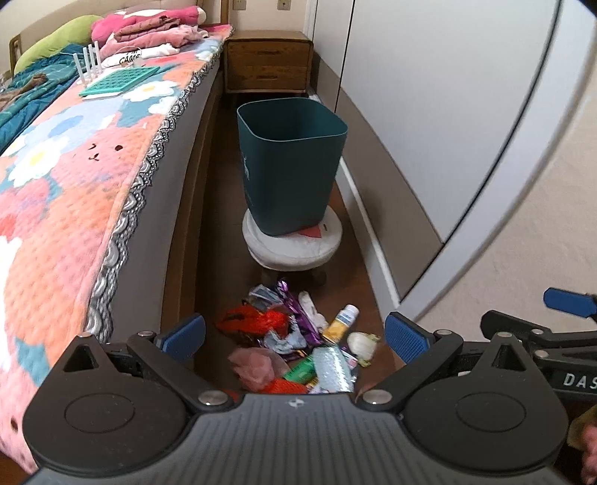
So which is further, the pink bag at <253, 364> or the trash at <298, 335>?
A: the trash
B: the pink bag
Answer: A: the trash
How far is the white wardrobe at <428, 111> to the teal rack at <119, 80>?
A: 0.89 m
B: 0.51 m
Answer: A: 0.89 m
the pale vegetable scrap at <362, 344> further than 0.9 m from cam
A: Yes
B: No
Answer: B: No
